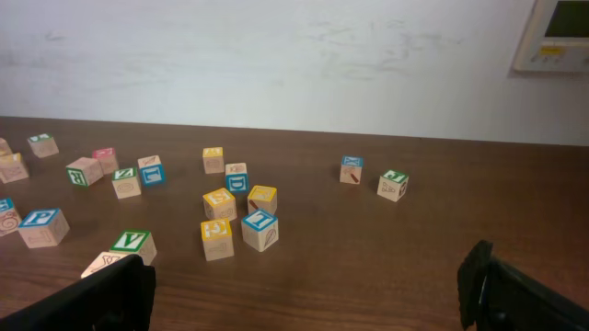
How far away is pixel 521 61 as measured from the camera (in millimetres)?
513

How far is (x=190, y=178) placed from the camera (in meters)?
0.46

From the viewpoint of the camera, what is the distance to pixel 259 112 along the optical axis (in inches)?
24.65

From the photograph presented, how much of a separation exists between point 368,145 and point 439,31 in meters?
0.23

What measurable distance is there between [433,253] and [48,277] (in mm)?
409

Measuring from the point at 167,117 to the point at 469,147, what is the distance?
24.66 inches

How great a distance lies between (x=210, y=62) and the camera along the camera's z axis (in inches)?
22.95

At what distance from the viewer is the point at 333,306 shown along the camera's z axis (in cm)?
27.6

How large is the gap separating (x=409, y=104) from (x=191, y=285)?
0.50 meters

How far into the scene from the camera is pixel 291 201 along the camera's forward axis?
417mm

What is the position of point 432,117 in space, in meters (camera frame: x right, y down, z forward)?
(0.280, -0.095, 0.594)

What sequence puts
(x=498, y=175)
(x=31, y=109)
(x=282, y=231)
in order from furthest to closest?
1. (x=31, y=109)
2. (x=498, y=175)
3. (x=282, y=231)

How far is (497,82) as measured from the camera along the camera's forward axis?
54.7cm

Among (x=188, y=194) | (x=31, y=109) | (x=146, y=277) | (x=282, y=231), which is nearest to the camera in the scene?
(x=146, y=277)

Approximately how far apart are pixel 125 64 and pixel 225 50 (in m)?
0.21

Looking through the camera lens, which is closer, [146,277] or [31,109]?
[146,277]

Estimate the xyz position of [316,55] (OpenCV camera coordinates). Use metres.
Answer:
(0.045, -0.204, 0.557)

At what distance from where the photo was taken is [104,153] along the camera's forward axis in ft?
1.54

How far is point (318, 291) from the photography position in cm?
28.9

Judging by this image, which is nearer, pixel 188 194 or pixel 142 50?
pixel 188 194

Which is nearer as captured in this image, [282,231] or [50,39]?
[282,231]

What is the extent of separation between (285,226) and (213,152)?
18.4 centimetres

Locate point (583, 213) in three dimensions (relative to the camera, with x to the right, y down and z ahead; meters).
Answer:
(0.395, 0.066, 0.401)
